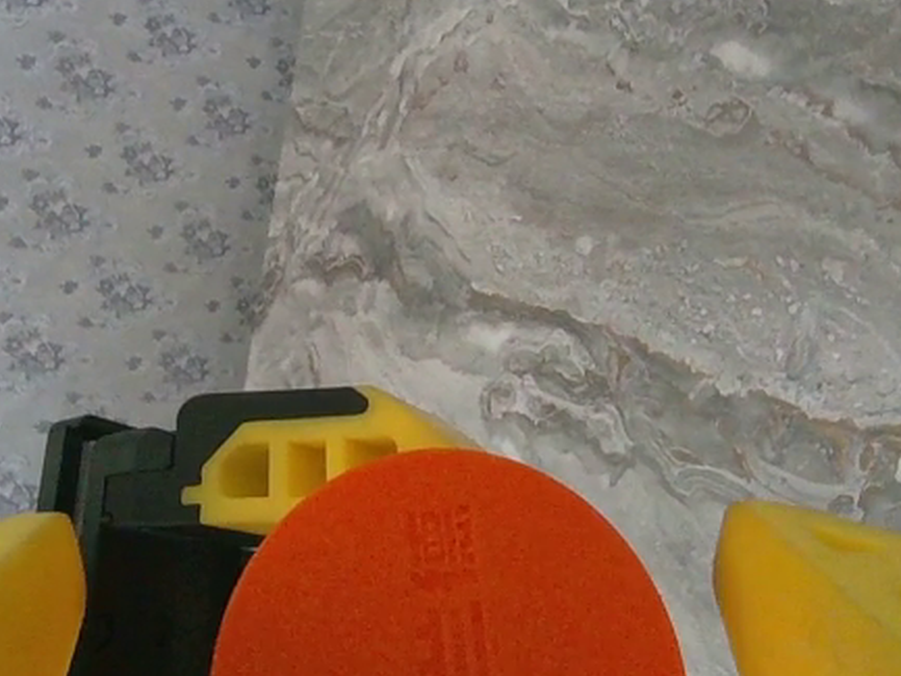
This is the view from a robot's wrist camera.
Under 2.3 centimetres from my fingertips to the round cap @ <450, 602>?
yes
